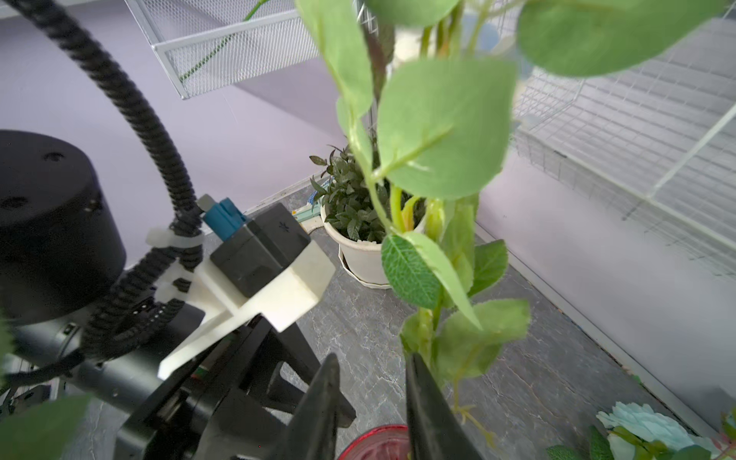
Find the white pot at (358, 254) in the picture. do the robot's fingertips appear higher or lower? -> In the picture, the robot's fingertips appear lower than the white pot at (358, 254).
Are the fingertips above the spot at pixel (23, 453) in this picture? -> Yes.
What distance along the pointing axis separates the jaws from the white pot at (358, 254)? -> Looking down the gripper's axis, the fingertips are behind the white pot at (358, 254) by 25.1 centimeters.
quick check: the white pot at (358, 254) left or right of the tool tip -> To center on the white pot at (358, 254), the arm must translate left.
